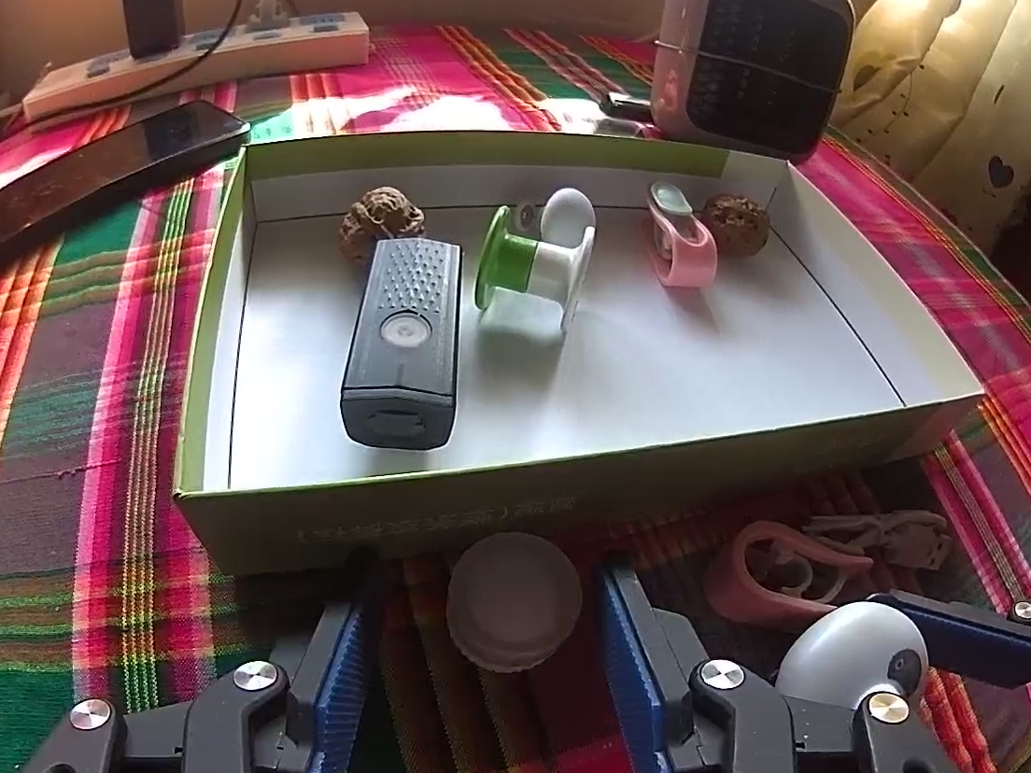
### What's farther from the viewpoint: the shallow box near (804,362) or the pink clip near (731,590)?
The shallow box.

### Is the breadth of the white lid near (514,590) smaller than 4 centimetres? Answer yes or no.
yes

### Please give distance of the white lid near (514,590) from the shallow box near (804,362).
About 14.9 centimetres, straight-line.

